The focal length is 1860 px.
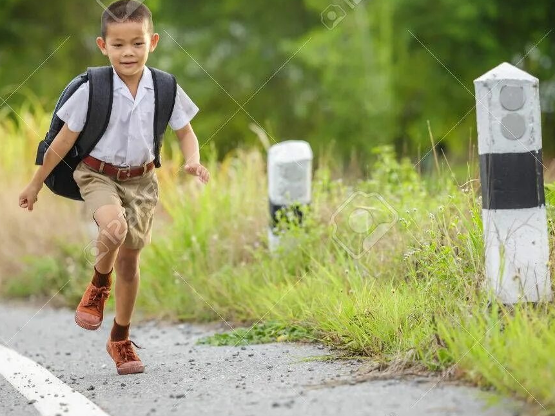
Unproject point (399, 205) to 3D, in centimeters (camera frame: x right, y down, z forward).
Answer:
(78, -2, 1194)

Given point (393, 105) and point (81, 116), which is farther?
point (393, 105)

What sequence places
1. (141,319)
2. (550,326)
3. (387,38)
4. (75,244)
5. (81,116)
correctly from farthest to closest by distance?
(387,38) > (75,244) > (141,319) > (81,116) > (550,326)

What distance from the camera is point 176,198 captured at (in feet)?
50.0

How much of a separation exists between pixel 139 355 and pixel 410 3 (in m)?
20.8

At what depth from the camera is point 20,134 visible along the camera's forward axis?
25.1 meters

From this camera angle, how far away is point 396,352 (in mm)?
8242

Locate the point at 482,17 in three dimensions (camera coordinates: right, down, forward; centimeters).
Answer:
(333, -310, 3034)

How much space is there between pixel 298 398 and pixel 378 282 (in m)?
2.97

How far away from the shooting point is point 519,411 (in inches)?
251

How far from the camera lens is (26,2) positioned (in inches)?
1477

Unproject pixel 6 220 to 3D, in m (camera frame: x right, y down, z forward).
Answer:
(-2.77, 0.13, 19.01)

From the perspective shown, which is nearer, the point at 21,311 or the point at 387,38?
the point at 21,311

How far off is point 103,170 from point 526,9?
72.0ft

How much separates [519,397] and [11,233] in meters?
12.5

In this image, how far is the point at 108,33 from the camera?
8.96 meters

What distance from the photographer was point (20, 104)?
3730 centimetres

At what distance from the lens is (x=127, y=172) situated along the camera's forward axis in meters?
9.17

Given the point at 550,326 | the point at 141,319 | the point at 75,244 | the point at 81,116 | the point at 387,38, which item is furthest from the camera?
the point at 387,38

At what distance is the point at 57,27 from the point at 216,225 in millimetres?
24696

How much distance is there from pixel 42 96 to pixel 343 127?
242 inches

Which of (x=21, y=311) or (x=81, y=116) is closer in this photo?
(x=81, y=116)

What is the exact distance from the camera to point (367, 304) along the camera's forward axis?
924 cm
